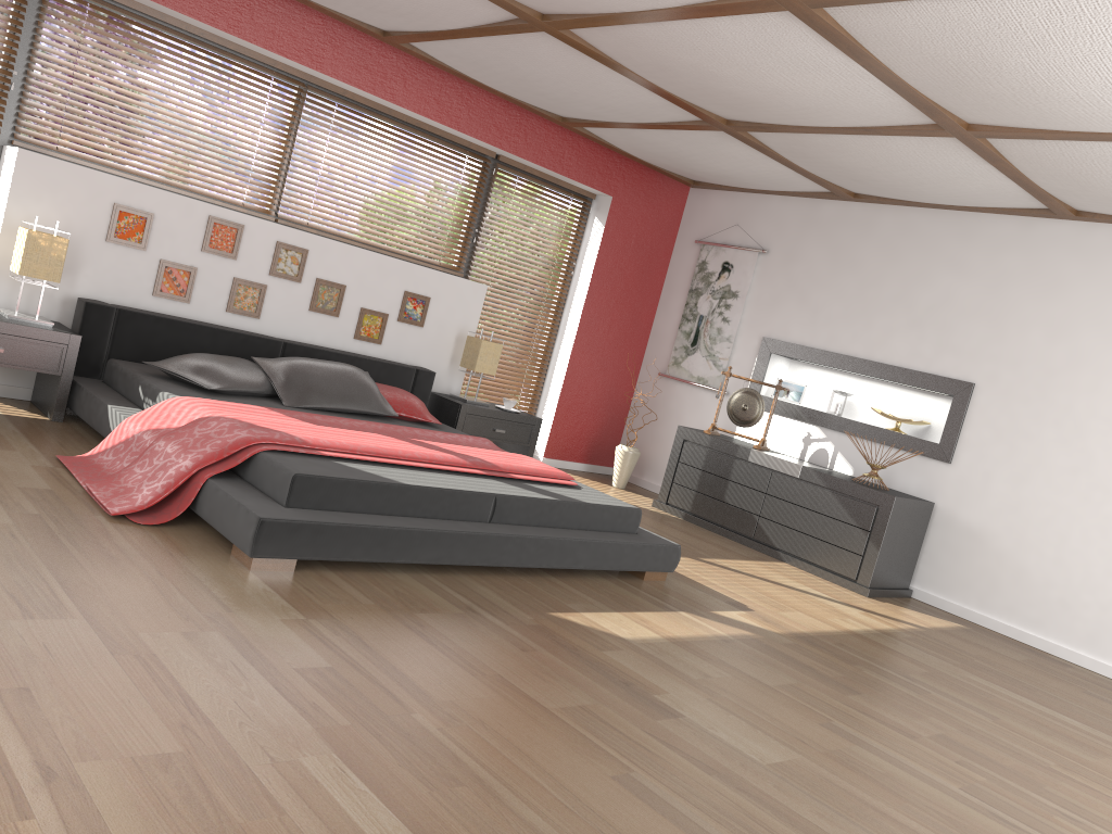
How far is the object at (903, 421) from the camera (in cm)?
632.4
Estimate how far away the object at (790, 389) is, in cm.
694.4
